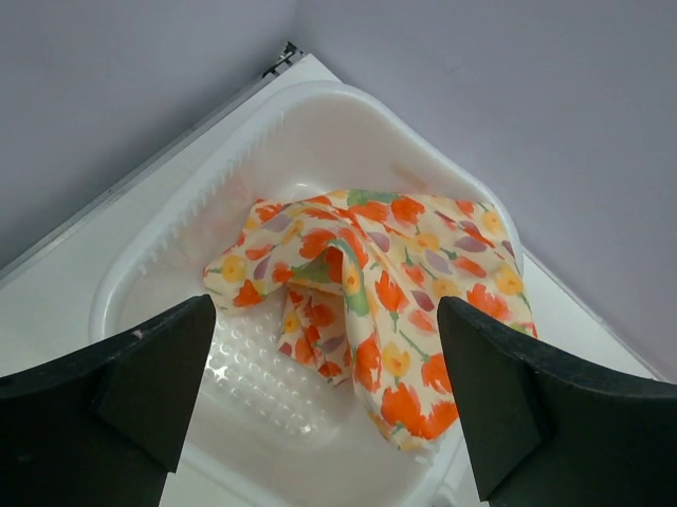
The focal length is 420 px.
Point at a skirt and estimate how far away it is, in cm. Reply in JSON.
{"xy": [391, 264], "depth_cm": 38.7}
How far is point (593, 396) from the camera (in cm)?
6.0
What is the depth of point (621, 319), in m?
0.607
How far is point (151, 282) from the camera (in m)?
0.307
